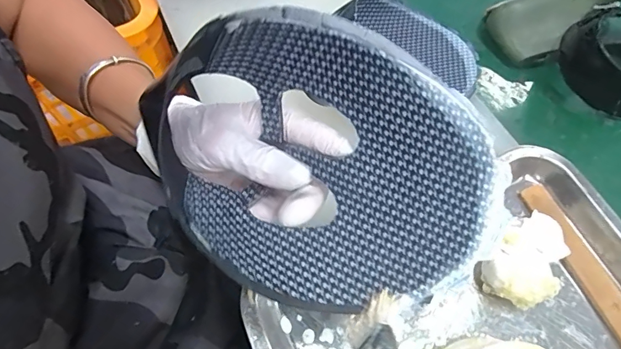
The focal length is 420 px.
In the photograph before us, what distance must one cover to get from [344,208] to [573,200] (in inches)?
8.59

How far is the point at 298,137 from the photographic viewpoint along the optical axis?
0.253 meters

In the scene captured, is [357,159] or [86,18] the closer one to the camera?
[357,159]

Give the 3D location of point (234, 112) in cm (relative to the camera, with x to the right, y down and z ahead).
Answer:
(-4.6, -3.8, 26.1)

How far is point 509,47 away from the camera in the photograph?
0.477 m

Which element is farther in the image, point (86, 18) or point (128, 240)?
point (128, 240)

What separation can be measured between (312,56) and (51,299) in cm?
22.9

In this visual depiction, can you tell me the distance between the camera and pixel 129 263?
1.182 ft

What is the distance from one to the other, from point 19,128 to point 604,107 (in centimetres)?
52.8

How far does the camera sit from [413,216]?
22.4 cm

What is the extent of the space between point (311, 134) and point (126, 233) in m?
0.217

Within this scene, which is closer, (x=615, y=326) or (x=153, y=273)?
(x=615, y=326)

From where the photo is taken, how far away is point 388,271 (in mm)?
227

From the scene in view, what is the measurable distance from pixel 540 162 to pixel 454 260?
18.7 cm

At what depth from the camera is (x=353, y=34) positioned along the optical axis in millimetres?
203

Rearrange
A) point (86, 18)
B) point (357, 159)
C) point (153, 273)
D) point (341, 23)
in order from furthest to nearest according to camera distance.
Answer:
point (153, 273), point (86, 18), point (357, 159), point (341, 23)

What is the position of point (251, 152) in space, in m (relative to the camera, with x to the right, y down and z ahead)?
(-0.033, -0.012, 0.241)

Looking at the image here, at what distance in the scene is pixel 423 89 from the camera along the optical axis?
0.203 m

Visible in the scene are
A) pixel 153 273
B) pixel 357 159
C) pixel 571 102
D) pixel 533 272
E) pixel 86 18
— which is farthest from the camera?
pixel 571 102

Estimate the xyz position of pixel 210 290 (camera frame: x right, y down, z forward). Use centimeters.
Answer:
(-9.6, 11.0, 41.0)

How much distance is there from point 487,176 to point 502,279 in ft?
0.394

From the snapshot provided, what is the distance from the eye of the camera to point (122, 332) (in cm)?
34.8

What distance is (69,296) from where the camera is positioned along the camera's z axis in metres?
0.304
